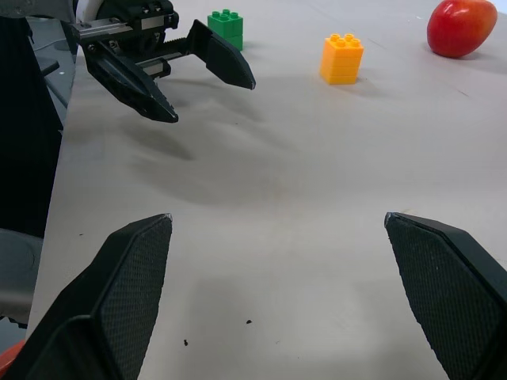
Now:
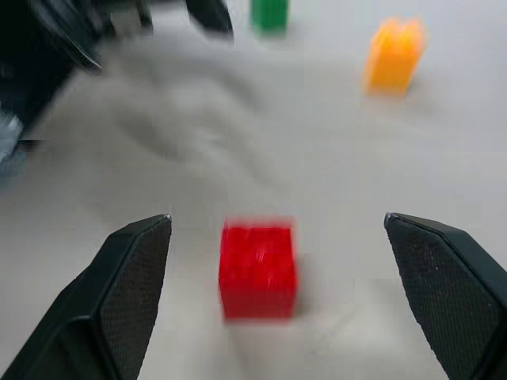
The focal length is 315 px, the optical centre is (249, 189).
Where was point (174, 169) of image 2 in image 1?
[218, 154]
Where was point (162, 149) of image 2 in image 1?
[196, 142]
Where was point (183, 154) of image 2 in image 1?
[217, 143]
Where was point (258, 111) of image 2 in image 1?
[257, 104]
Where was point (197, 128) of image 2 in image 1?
[216, 123]
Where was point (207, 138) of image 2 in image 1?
[230, 129]
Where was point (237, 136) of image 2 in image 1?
[252, 124]
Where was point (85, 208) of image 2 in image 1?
[161, 195]
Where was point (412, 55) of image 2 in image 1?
[358, 49]
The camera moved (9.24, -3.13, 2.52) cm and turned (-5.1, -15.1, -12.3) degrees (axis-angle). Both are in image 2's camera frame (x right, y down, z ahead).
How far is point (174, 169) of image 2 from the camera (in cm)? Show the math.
Same point in image 1: (218, 154)
Lens distortion: small
Corrected for the turn = (218, 154) rotated by (5.1, 15.1, 12.3) degrees = (313, 128)
Disparity in x = 313 - 174 = 139 px
Pixels from centre = 313 - 249 = 64 px
Depth = (focal length · move right - pixels from centre · move ahead) / disparity = (315 · 9.24 - 64 · 2.52) / 139 = (2910.6 - 161.28) / 139 = 2749.32 / 139 = 19.8 cm
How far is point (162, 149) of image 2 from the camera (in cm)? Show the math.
Same point in image 1: (196, 142)
Lens distortion: small
Corrected for the turn = (196, 142) rotated by (5.1, 15.1, 12.3) degrees = (293, 112)
Disparity in x = 293 - 162 = 131 px
Pixels from centre = 293 - 249 = 44 px
Depth = (focal length · move right - pixels from centre · move ahead) / disparity = (315 · 9.24 - 44 · 2.52) / 131 = (2910.6 - 110.88) / 131 = 2799.72 / 131 = 21.4 cm
